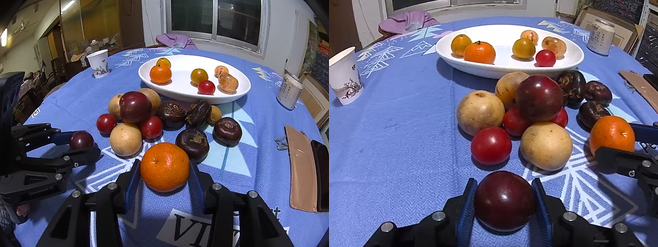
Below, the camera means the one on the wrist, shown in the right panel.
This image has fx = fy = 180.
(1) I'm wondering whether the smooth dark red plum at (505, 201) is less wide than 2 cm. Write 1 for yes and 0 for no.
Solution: 0
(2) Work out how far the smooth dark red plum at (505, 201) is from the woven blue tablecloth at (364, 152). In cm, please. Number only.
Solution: 16.3
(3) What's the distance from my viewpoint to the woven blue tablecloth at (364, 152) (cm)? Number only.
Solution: 14.6
